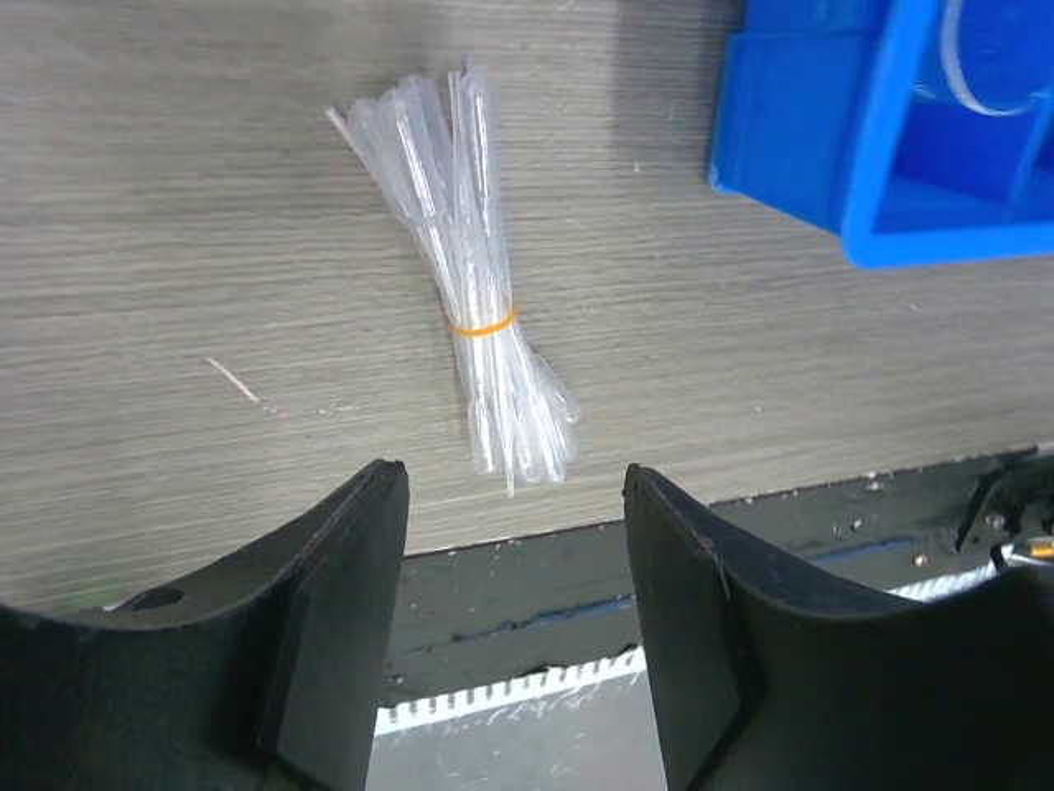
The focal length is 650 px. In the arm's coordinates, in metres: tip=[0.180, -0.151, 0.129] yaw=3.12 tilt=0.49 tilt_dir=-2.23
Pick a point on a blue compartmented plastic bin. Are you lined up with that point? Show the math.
Blue compartmented plastic bin: at (886, 122)
Going straight down, the gripper lands at: (423, 310)
Gap right in the image ≈ 0.110 m
Gap up in the image ≈ 0.072 m
Image right, in the arm's axes = (cos(yaw), sin(yaw)) = (cos(3.12), sin(3.12)) = (-1.000, 0.022)
Image up, in the arm's axes = (-sin(yaw), cos(yaw)) = (-0.022, -1.000)
Move = gap right × image right + gap up × image up = 0.110 × (-1.000, 0.022) + 0.072 × (-0.022, -1.000) = (-0.112, -0.070) m
Target = tip + move = (0.180, -0.151) + (-0.112, -0.070) = (0.068, -0.221) m
Distance to move = √((-0.112)² + (-0.070)²) = 0.132 m
Lined up (within 0.02 m)? 0.132 ≥ 0.02, so no
